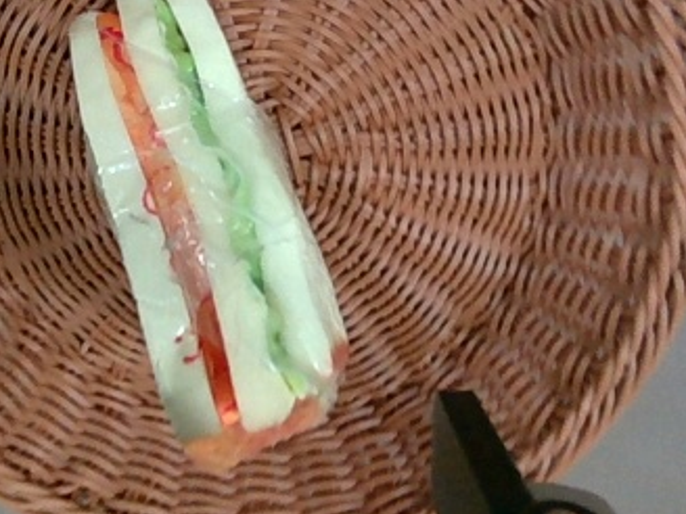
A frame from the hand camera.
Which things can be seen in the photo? A wrapped sandwich, a brown woven basket, a dark gripper part and a bit of grey surface.
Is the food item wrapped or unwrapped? Wrapped in clear plastic
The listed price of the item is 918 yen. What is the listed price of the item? 918 yen
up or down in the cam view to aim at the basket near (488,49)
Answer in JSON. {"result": "up"}
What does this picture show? A plastic-wrapped sandwich with red and green fillings lies in a brown woven basket, with a dark gripper part at the edge of the view.
